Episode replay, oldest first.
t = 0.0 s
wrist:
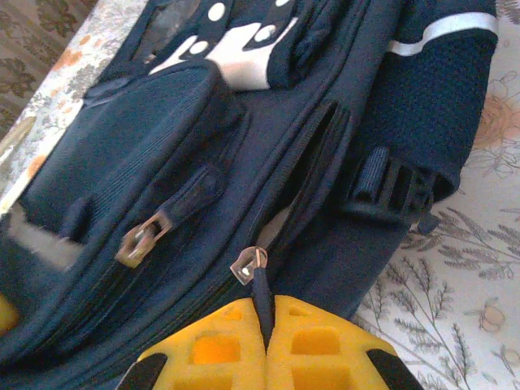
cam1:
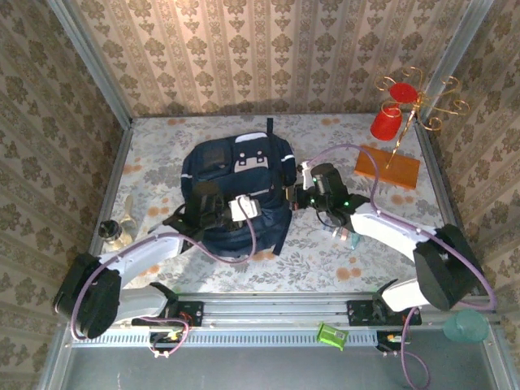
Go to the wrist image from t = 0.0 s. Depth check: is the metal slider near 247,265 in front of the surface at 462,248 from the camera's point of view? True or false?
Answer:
True
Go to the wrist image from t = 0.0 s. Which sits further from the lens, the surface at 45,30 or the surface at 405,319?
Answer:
The surface at 45,30
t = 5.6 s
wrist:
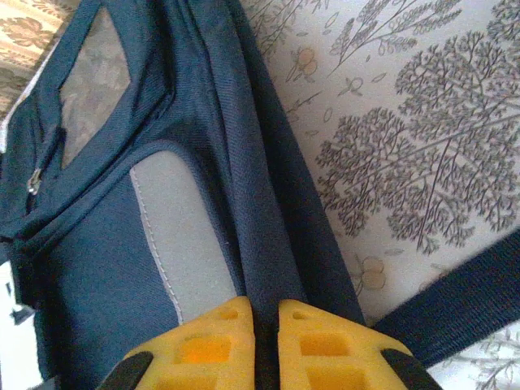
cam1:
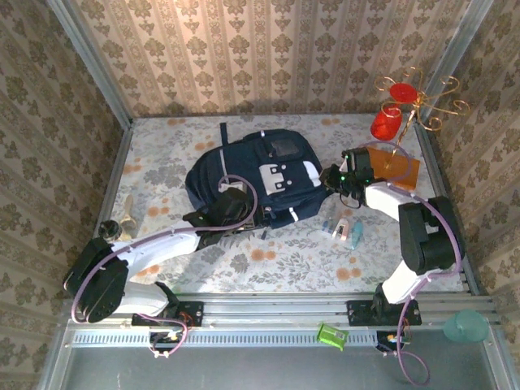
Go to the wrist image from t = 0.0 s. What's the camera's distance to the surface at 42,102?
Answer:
Roughly 50.4 cm
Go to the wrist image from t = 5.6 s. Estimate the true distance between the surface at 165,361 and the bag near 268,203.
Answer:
Roughly 6.3 cm
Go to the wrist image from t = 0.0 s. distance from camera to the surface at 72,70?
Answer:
Roughly 50.6 cm
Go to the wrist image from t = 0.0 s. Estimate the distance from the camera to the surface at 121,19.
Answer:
Roughly 50.3 cm
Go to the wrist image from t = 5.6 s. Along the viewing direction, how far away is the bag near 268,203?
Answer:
Roughly 11.3 cm
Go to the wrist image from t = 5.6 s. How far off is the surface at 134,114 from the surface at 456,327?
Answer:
Roughly 21.8 cm
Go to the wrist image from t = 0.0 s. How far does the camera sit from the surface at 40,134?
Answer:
Roughly 46.7 cm
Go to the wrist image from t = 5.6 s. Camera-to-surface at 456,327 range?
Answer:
Roughly 12.1 cm
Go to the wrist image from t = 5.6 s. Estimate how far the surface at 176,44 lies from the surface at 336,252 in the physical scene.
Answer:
Roughly 17.2 cm
